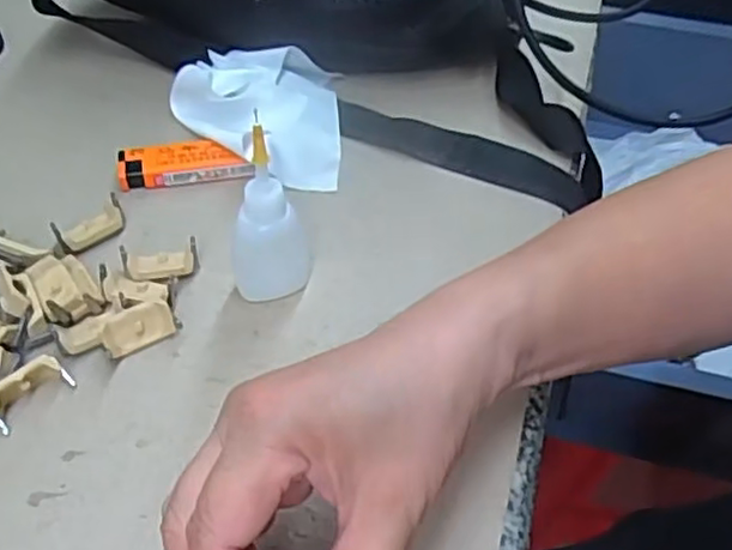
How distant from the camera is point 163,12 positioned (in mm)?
453

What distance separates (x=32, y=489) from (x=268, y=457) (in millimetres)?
138

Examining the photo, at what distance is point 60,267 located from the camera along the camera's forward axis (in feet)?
1.151

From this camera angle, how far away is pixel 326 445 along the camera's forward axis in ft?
0.724

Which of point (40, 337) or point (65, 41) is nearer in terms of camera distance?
point (40, 337)

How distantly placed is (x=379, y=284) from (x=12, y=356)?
17.0 centimetres

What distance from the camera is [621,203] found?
328mm

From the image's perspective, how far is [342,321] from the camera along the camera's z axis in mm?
356

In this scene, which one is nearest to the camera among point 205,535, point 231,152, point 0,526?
point 205,535

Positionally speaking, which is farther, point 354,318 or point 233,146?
point 233,146

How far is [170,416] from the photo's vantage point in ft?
1.048

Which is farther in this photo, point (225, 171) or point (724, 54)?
point (724, 54)

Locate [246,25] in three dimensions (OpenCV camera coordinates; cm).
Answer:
(-6.7, -13.8, 43.5)

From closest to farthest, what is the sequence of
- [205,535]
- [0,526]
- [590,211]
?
[205,535], [0,526], [590,211]

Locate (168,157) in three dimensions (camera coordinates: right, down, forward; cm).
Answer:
(-10.4, -6.1, 40.3)

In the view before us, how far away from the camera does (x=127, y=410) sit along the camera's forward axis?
0.320 m

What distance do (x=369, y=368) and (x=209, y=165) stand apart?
0.208 metres

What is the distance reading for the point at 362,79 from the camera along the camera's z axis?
469mm

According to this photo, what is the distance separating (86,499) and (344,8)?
0.921 feet

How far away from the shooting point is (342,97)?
45.2 centimetres

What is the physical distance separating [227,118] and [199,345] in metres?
0.148

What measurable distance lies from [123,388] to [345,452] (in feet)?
0.469

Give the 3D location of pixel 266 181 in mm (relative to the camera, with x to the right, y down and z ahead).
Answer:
(-41, -38, 317)
